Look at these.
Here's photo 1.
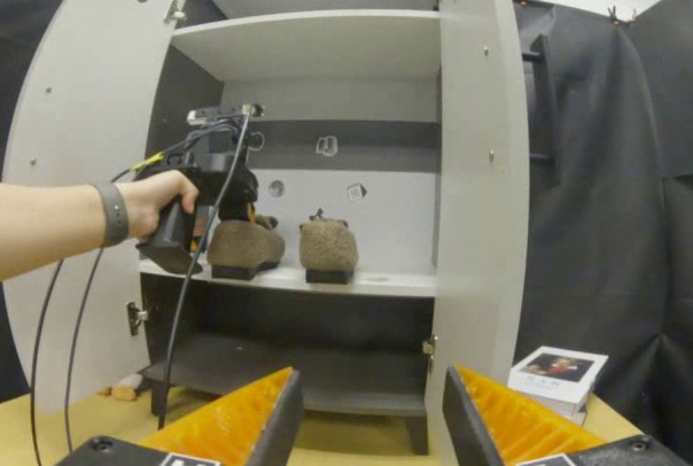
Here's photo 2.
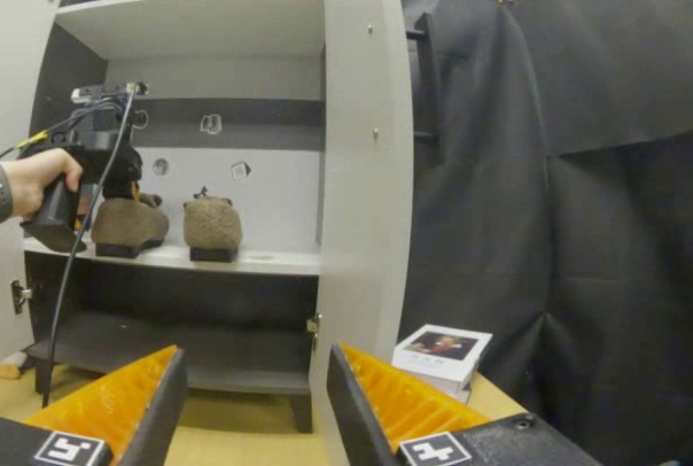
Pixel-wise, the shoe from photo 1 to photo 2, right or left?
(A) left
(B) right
(A) left
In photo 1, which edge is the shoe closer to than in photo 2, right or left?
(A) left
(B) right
(B) right
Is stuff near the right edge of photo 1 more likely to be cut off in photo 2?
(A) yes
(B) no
(B) no
